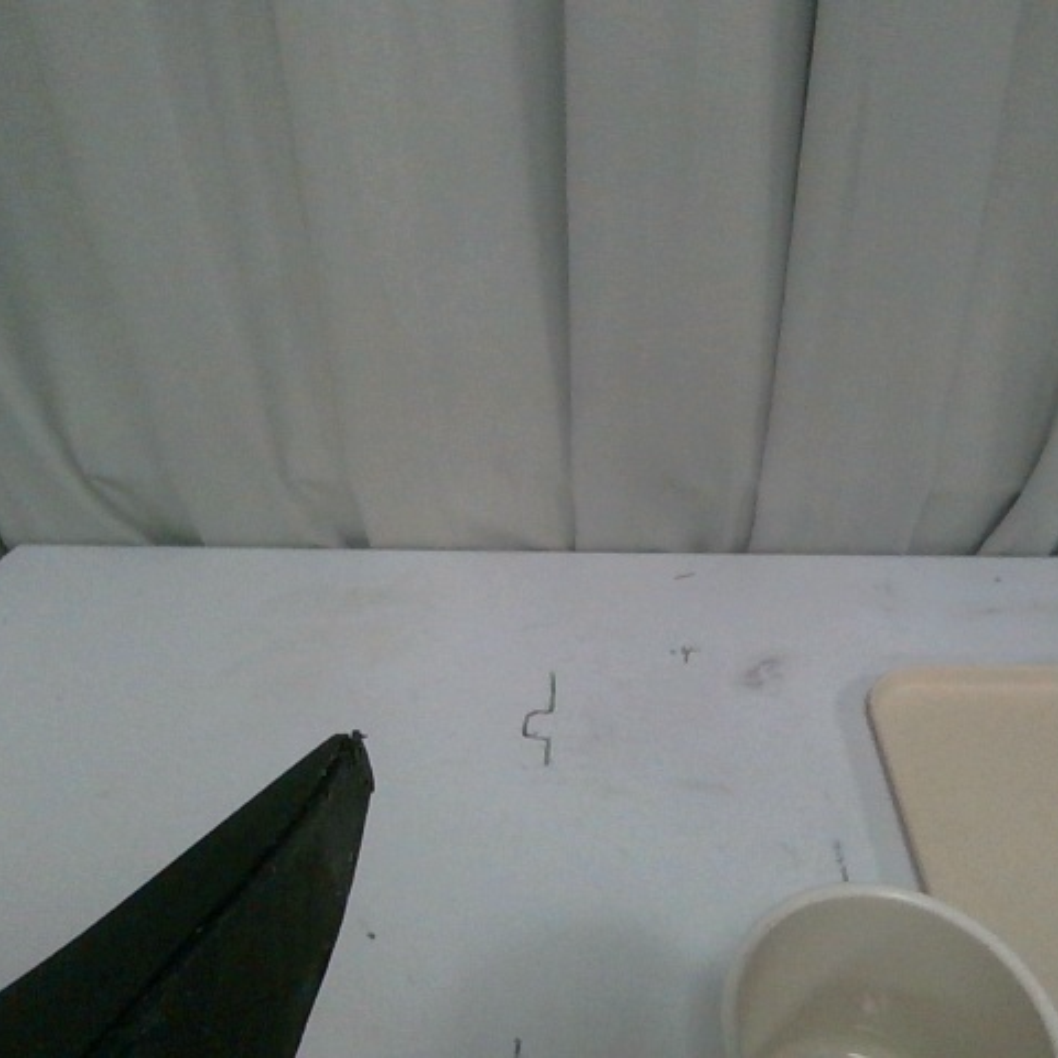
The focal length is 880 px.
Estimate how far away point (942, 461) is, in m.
0.57
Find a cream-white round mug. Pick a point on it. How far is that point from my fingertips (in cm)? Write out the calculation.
Where the fingertips would meet: pixel (704, 727), depth ≈ 10.2 cm
Cream-white round mug: pixel (856, 970), depth ≈ 30.2 cm
Ahead = object depth - fingertip depth = 30.2 - 10.2 = 20.0 cm
Right of the fingertips ≈ 7.0 cm
Down from the fingertips ≈ 12.7 cm
Distance = sqrt(ahead^2 + right^2 + down^2) = sqrt(20.0^2 + 7.0^2 + 12.7^2) = 24.7 cm
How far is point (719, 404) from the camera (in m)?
0.54
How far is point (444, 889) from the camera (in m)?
0.38
